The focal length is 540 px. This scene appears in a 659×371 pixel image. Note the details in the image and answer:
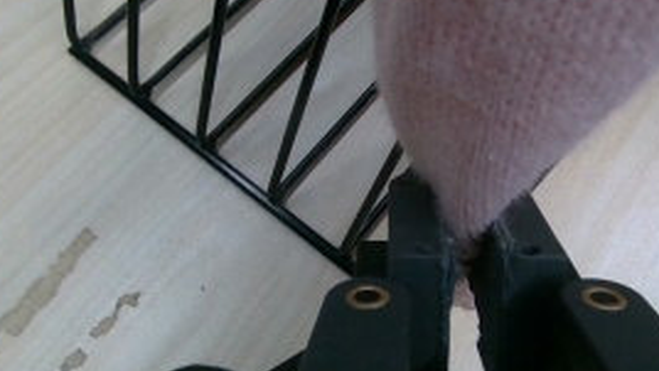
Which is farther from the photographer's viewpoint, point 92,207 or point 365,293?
point 92,207

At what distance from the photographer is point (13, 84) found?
213mm

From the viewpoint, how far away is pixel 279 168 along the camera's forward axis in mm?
174

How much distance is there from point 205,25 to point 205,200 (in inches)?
2.89

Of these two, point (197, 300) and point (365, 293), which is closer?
point (365, 293)

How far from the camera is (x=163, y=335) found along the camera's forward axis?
7.15 inches

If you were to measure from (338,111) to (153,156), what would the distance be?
68mm

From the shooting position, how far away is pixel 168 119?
202 mm

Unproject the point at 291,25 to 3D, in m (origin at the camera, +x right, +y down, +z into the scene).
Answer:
(-0.015, -0.065, 0.219)

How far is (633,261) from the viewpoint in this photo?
183 mm

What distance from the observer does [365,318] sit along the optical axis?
6.8 centimetres

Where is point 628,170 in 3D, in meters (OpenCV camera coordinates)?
(0.116, -0.006, 0.193)

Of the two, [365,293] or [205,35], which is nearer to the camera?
[365,293]

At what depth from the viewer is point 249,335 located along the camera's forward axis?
0.593 ft

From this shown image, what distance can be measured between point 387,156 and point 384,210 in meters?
0.021

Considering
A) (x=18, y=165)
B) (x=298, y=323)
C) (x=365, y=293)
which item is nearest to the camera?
(x=365, y=293)

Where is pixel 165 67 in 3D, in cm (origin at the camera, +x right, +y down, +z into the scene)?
(-6.0, -4.4, 21.0)

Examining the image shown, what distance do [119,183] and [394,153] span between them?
0.319 feet

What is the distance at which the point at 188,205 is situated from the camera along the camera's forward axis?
195 millimetres

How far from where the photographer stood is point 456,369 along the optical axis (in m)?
0.175

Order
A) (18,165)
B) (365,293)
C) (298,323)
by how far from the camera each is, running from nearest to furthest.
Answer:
(365,293)
(298,323)
(18,165)

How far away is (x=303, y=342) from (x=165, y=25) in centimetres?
13.4

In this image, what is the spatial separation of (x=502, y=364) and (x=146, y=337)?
0.135 m
